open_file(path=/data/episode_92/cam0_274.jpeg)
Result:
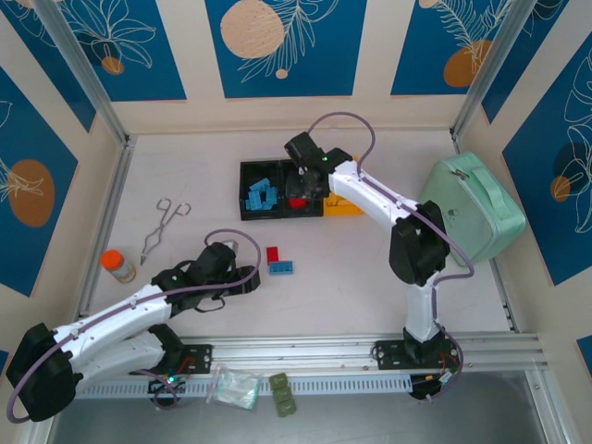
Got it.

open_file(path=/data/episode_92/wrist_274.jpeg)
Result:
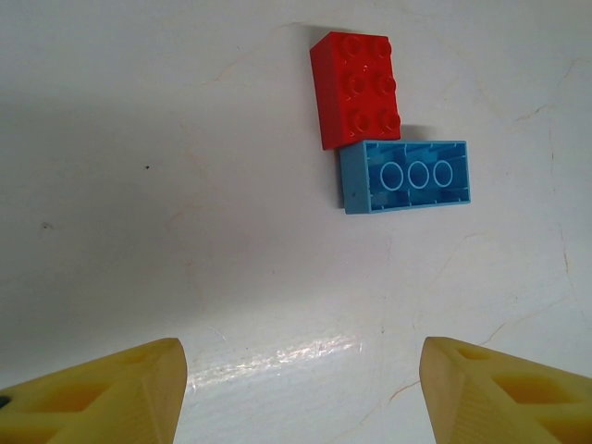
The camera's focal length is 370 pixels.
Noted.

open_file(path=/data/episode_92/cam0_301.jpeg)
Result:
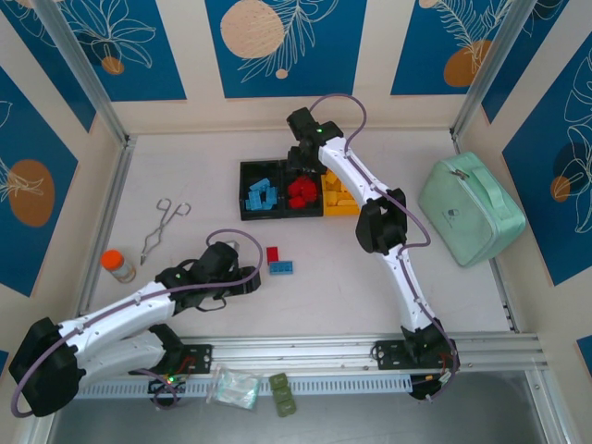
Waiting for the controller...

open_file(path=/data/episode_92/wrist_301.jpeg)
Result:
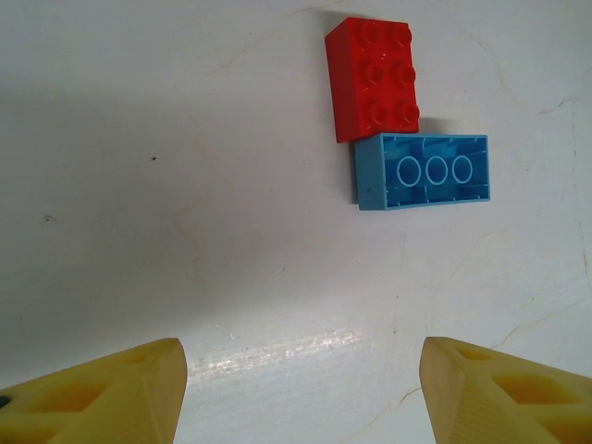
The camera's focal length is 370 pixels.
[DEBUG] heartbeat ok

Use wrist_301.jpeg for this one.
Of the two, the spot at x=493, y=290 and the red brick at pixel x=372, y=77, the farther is the spot at x=493, y=290.
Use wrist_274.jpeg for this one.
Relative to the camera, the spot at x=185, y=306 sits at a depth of six inches.
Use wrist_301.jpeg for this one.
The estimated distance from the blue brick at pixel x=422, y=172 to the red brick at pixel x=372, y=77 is two inches.
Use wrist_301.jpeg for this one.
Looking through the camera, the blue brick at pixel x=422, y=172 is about six inches away.
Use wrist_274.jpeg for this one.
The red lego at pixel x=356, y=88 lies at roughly six inches from the camera.
